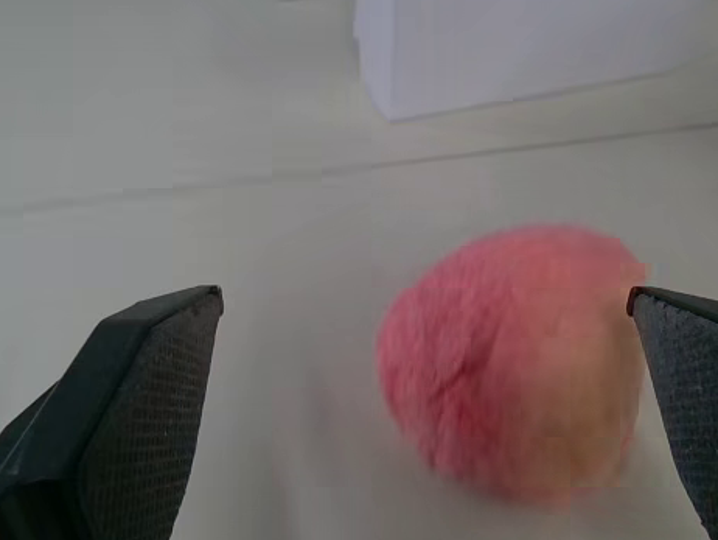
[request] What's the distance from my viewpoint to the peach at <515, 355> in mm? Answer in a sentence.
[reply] That's 125 millimetres.
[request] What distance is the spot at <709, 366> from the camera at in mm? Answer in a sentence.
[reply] The spot at <709, 366> sits about 79 millimetres away.
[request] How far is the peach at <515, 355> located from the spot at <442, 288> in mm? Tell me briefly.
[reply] About 25 millimetres apart.
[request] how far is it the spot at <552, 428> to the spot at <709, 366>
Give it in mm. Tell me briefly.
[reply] Looks like 50 millimetres.
